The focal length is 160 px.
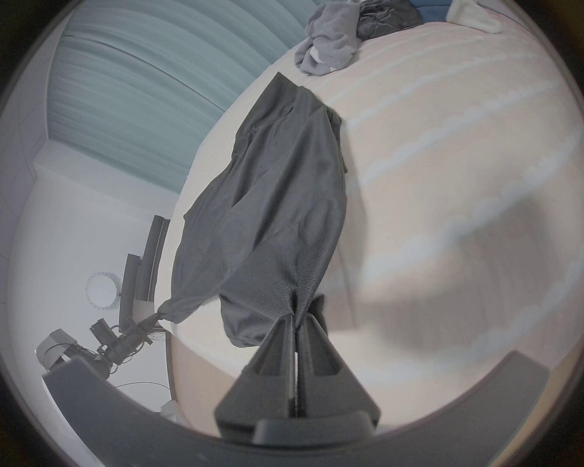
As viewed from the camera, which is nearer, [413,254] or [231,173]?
[413,254]

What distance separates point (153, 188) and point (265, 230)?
2711mm

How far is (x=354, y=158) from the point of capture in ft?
0.462

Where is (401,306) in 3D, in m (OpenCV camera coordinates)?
(0.071, 0.047, 0.084)

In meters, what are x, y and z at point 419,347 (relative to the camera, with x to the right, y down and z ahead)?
(0.081, 0.072, 0.068)

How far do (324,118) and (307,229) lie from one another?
13.2 cm

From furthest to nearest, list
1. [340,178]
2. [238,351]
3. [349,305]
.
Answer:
[238,351] → [340,178] → [349,305]

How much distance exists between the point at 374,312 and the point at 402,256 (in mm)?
43

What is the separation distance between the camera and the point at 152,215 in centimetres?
179.3

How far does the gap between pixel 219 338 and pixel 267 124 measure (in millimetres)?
381

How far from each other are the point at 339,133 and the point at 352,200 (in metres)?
0.094

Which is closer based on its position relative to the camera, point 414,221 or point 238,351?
point 414,221

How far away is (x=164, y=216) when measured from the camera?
6.314 feet

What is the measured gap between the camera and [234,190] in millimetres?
251

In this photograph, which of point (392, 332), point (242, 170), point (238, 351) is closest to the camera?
point (392, 332)

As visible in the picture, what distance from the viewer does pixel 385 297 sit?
0.093 metres

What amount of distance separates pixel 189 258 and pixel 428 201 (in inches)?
17.36

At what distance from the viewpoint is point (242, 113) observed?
0.538m

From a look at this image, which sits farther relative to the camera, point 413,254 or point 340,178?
point 340,178

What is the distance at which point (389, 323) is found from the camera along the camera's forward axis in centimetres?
8.5

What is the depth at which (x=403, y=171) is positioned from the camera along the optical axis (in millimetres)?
107

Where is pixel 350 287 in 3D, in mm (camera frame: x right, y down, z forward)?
(44, 40, 110)

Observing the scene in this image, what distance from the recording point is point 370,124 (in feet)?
0.450
